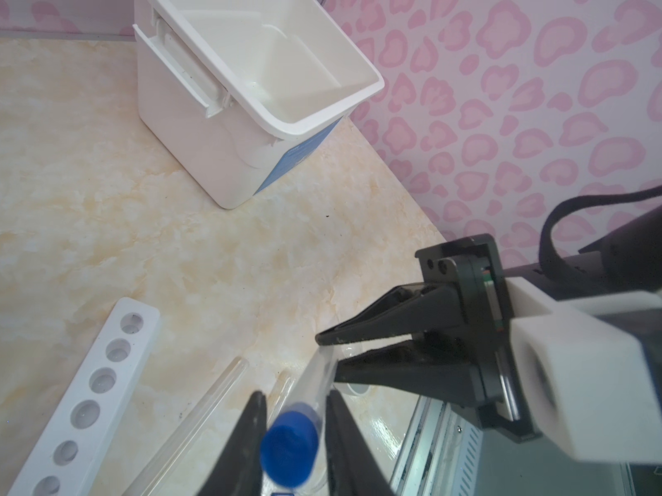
The spot at pixel column 317, row 160 is farther from the camera than the spot at pixel column 238, row 287 by 0.230 meters.
The spot at pixel column 123, row 82 has a depth from the camera of 0.369 meters.
The distance from the camera to the spot at pixel column 556, row 439 comes out to 0.094 meters.
The camera sees the spot at pixel column 414, row 58 at a depth of 0.684 meters.
The straight-line distance between the spot at pixel column 62, row 312 and the spot at pixel column 317, row 160 is 0.467 meters.
The estimated depth of the spot at pixel column 357, row 433 from the camera is 0.074 meters.
The spot at pixel column 62, row 312 has a depth from the camera of 0.225 meters.
The spot at pixel column 238, row 287 lies at a distance from the spot at pixel column 123, row 82 of about 0.331 meters.
